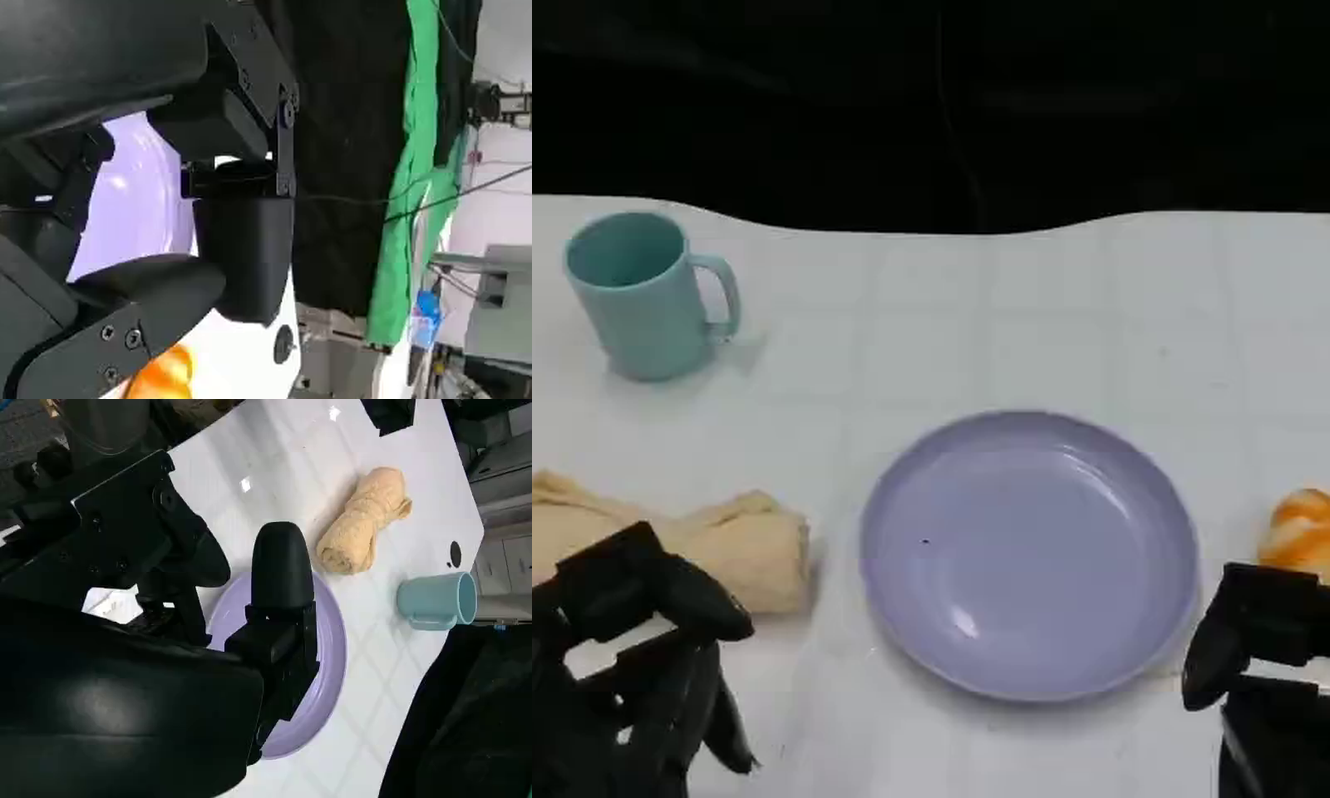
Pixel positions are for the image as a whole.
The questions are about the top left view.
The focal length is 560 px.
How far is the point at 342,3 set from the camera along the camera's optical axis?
886mm

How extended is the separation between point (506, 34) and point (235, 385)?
4.957ft

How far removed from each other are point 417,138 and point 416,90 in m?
0.094

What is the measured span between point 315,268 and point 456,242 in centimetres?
107.1

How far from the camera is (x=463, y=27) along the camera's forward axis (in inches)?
45.00

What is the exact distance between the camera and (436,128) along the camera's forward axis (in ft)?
3.568

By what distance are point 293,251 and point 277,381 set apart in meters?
0.333

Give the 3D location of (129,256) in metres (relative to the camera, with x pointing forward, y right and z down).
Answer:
(0.424, -0.106, 0.045)

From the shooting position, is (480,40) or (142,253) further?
(480,40)

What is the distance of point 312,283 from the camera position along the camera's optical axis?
42.13 inches

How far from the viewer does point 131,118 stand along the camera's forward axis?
41.0cm

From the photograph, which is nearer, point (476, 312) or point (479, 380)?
point (476, 312)

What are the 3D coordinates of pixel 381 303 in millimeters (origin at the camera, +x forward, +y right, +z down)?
(1028, 209, 193)

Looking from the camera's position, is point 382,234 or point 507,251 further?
point 507,251

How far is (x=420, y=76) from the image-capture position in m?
0.912

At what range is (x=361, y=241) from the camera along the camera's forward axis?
1.005 m

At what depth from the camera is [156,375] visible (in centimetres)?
44.8

